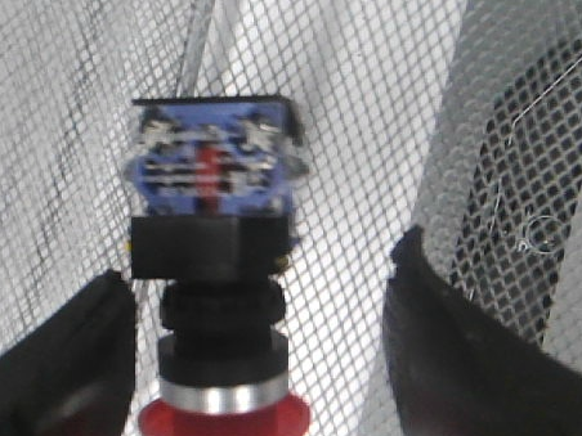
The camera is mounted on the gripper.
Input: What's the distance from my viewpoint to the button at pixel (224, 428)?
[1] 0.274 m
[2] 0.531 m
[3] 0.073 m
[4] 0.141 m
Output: [4] 0.141 m
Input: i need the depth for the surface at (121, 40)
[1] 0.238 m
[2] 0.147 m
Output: [1] 0.238 m
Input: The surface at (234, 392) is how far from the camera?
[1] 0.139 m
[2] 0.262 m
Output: [1] 0.139 m
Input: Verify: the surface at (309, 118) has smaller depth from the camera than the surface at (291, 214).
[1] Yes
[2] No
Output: [2] No
